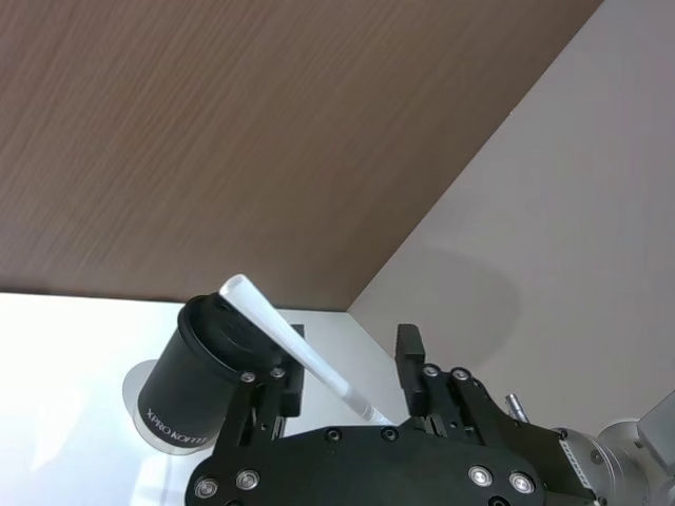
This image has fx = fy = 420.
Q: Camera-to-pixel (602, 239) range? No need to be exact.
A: 628mm
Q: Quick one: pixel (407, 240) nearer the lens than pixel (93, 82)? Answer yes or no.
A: no
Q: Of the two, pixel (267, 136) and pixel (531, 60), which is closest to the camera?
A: pixel (267, 136)
